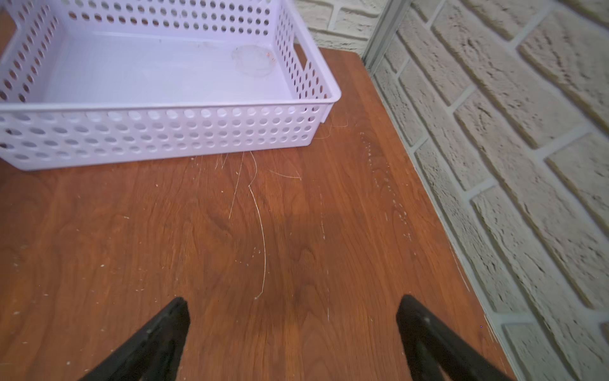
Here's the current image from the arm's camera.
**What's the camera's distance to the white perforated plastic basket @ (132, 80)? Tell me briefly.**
It's about 11.2 inches away.

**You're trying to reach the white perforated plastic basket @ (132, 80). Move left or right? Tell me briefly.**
I'm going with left.

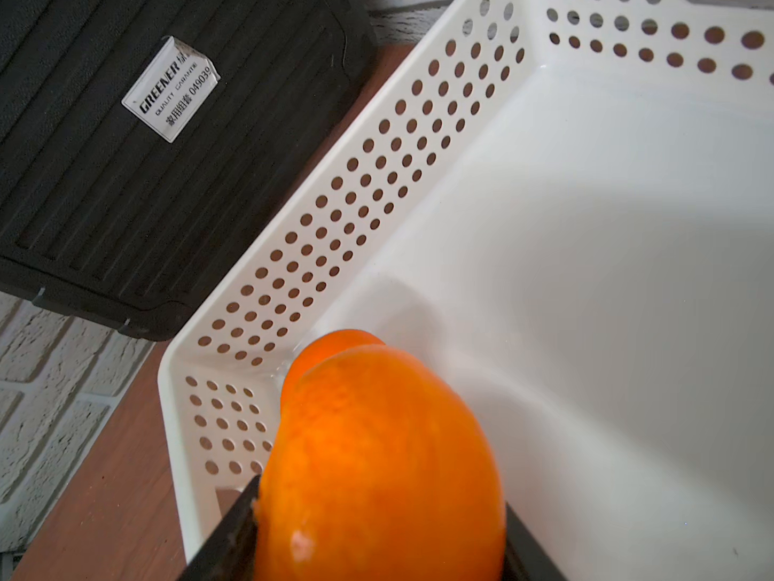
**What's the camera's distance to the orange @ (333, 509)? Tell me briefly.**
It's about 2.6 inches away.

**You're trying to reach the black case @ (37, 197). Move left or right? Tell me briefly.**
I'm going with left.

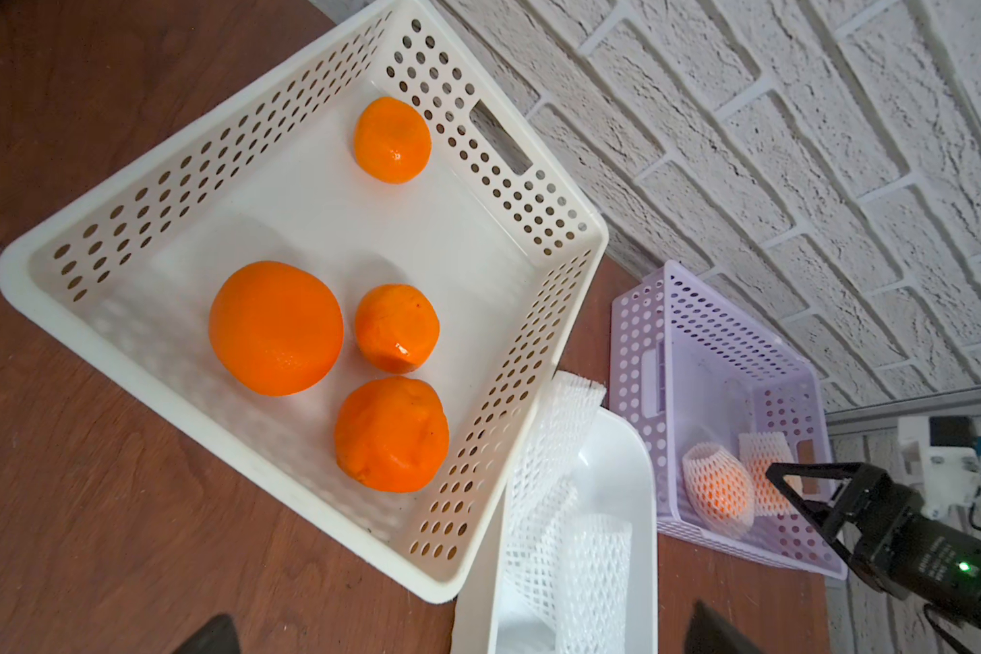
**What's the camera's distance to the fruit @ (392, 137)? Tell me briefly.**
It's about 14.0 inches away.

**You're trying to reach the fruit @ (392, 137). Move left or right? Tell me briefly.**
I'm going with left.

